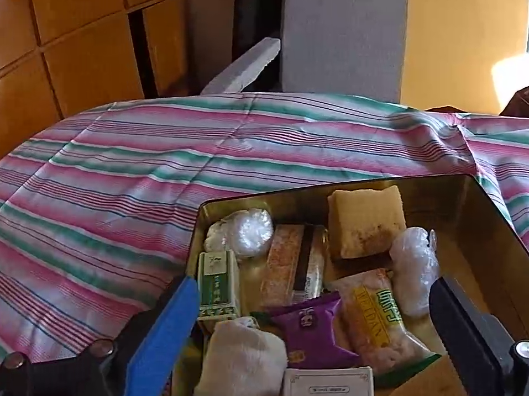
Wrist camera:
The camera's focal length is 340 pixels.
Point to a purple packet, then give the depth in inches.

column 313, row 332, 8.7 inches

Point to a gold box, then give the depth in inches.

column 509, row 241, 10.4 inches

Point to the striped tablecloth.

column 105, row 185

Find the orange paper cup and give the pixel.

No orange paper cup visible.

